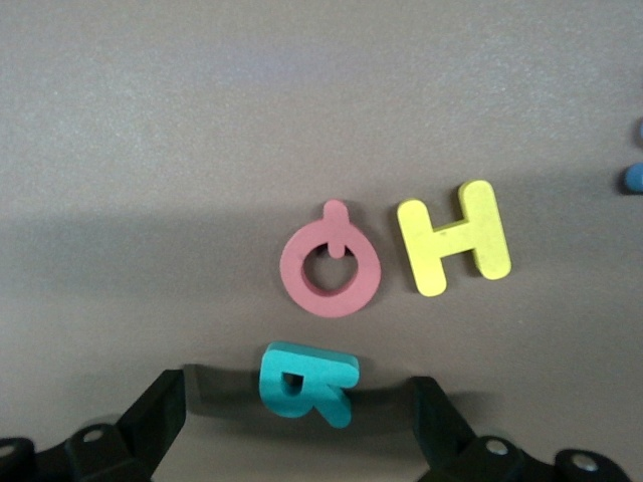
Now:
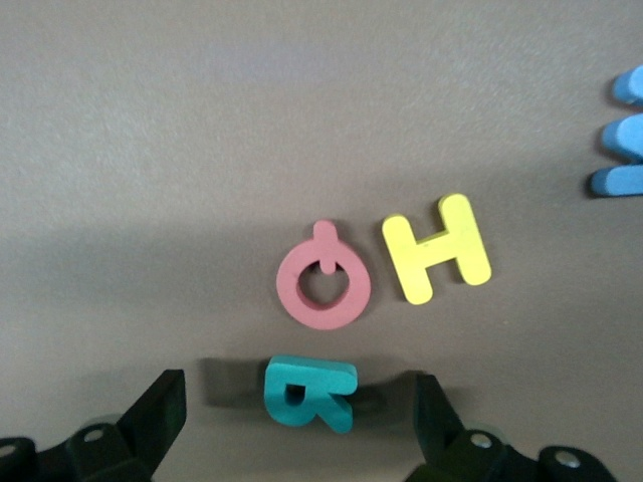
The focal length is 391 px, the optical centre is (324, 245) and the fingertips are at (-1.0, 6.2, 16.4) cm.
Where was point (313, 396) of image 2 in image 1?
[311, 387]
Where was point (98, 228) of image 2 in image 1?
[95, 214]
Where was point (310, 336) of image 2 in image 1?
[313, 324]
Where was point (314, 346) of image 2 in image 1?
[316, 335]
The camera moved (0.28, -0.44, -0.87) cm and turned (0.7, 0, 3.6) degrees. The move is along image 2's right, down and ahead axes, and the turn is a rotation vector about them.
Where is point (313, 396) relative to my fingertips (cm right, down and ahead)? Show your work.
Match in image 1: (311, 387)
Lens distortion: small
Corrected for the turn = (311, 387) rotated by (-0.7, 0, -3.6) degrees = (320, 393)
Shift in x = 320 - 313 = 7 px, too small to triangulate
Depth ~ 14.1 cm
Right of the camera = (x - centre x) * depth / focal length = (313 - 324) * 14.1 / 391 = -0.4 cm
Down from the camera = (y - centre y) * depth / focal length = (396 - 245) * 14.1 / 391 = 5.4 cm
Offset = (right, down, depth) - fingertips = (-0.4, 5.4, 14.1) - (-1.0, 6.2, 16.4) = (0.6, -0.8, -2.3) cm
Between the fingers? yes
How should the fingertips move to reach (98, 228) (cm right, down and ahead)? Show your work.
Match in image 1: (95, 214)
Lens distortion: small
Corrected for the turn = (95, 214) rotated by (-0.7, 0, -3.6) degrees = (94, 233)
Shift in y = 233 - 228 = 5 px, too small to triangulate
Depth ~ 14.4 cm
Right of the camera = (x - centre x) * depth / focal length = (98 - 324) * 14.4 / 391 = -8.3 cm
Down from the camera = (y - centre y) * depth / focal length = (228 - 245) * 14.4 / 391 = -0.6 cm
Offset = (right, down, depth) - fingertips = (-8.3, -0.6, 14.4) - (-1.0, 6.2, 16.4) = (-7.3, -6.8, -2.0) cm
Between the fingers? no
